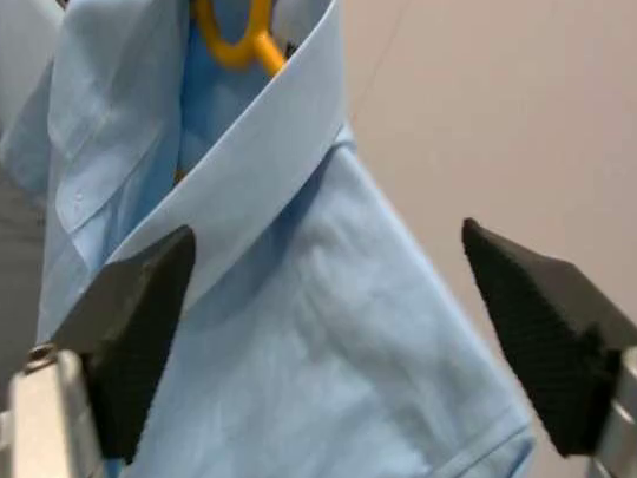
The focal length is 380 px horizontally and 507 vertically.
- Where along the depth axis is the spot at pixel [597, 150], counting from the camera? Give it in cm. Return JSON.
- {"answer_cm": 57.6}
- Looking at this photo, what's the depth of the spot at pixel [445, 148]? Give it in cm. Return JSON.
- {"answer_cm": 65.9}
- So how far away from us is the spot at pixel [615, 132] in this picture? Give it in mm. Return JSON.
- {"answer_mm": 568}
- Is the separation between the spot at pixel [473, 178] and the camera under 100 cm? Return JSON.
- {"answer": true}
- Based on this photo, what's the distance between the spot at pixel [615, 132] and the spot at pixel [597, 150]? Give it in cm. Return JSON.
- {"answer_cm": 2.7}
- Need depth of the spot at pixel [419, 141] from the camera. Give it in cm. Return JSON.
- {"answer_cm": 67.6}
